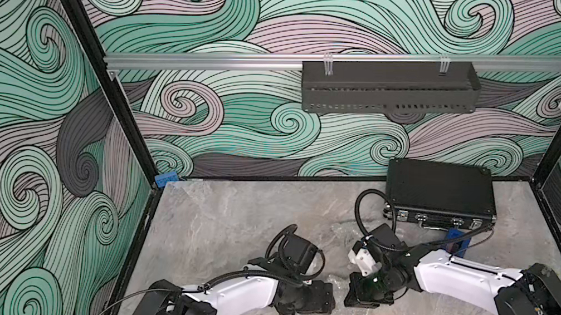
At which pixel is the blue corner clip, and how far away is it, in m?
(161, 180), 1.245 m
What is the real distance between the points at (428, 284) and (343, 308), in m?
0.29
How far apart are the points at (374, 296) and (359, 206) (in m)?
0.19
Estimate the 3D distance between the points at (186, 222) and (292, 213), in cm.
29.7
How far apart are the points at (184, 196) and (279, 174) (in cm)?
29.0
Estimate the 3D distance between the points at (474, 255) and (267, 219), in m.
0.57
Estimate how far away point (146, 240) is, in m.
1.10
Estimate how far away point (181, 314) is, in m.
0.52
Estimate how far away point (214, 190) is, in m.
1.22
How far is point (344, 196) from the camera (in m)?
1.20
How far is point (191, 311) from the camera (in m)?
0.48
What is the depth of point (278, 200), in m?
1.20
